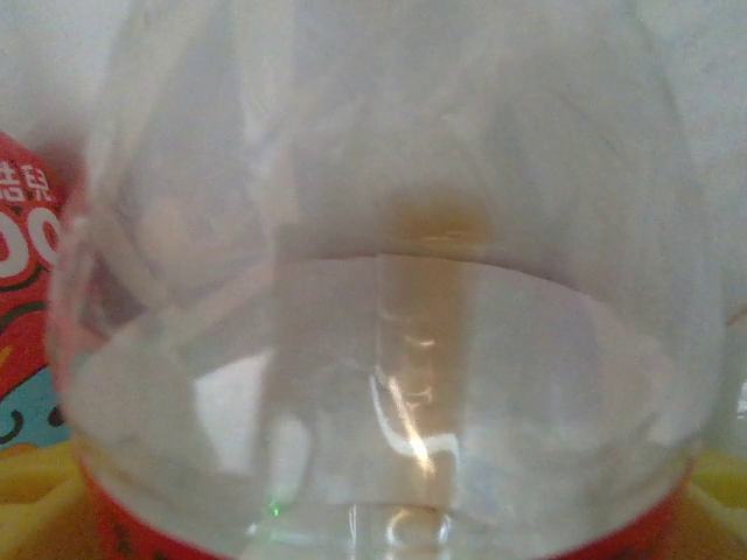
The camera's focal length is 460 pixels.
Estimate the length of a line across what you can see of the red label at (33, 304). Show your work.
Real span ≈ 6.3 cm
Edges: (33, 153), (33, 442)
Apparent span = 442 - 153 = 289 px
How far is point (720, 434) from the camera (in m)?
0.08
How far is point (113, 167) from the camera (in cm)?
11.1
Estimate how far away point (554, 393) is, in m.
0.09
